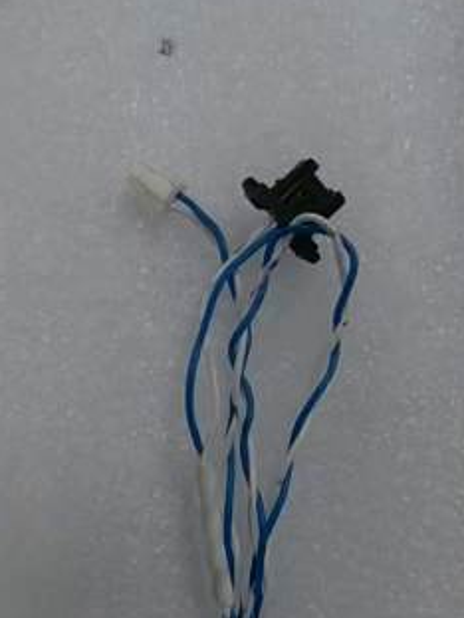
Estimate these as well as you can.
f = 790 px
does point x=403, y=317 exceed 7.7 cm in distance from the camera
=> Yes.
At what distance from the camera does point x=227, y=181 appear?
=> 12.3 cm.
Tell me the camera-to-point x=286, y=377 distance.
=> 12.2 cm.
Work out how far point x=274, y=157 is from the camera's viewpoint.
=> 12.4 cm.
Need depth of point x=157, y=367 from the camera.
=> 12.0 cm.
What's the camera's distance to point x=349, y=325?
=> 12.4 cm.
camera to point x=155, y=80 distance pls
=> 12.3 cm.
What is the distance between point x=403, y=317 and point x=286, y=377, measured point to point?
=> 2.0 cm.
